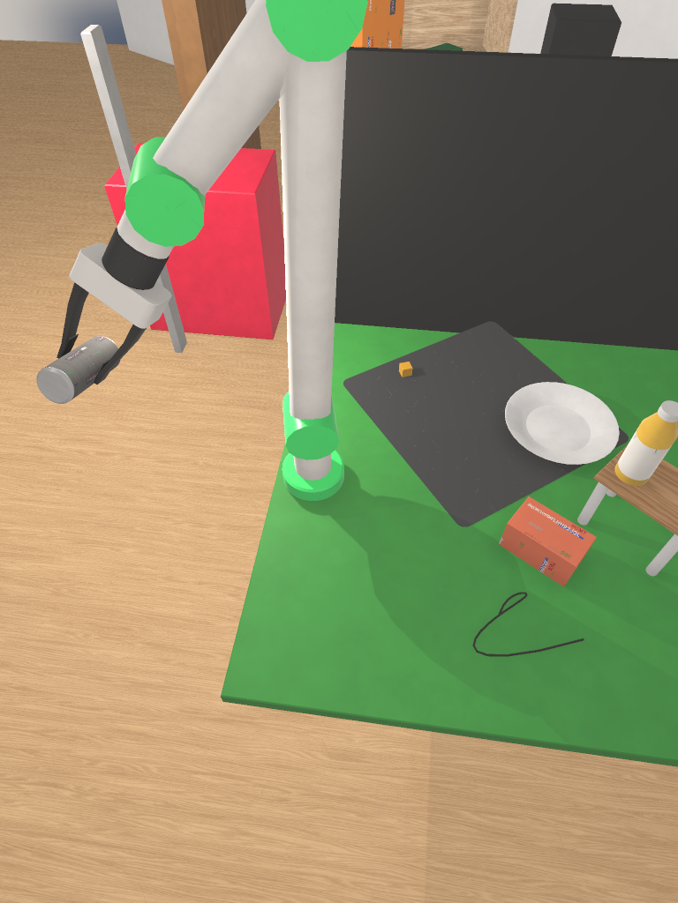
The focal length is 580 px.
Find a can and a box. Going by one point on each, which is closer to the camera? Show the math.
Can: at (75, 369), depth ≈ 78.2 cm
Box: at (546, 541), depth ≈ 92.3 cm
Compare the depths: 78.2 < 92.3
Answer: can
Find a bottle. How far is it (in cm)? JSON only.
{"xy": [649, 445], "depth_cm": 85.0}
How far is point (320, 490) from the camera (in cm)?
103.4
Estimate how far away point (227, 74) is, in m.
0.561
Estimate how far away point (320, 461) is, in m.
1.010
